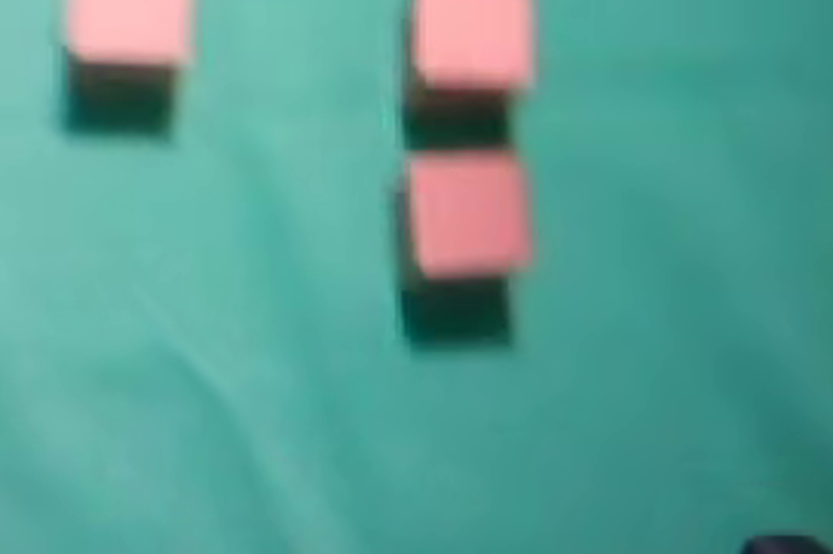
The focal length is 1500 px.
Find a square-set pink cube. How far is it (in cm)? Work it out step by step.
Pixel: (467, 194)
Edges: (465, 155), (471, 280)
Apparent size = √((471 − 465)² + (280 − 155)²) = 125 px
True size ≈ 3.4 cm
Distance = focal length × true size ÷ apparent size = 1500 × 3.4 ÷ 125 = 40.8 cm
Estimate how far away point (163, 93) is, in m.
0.42
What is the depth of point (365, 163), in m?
0.43
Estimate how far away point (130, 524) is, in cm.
39.0
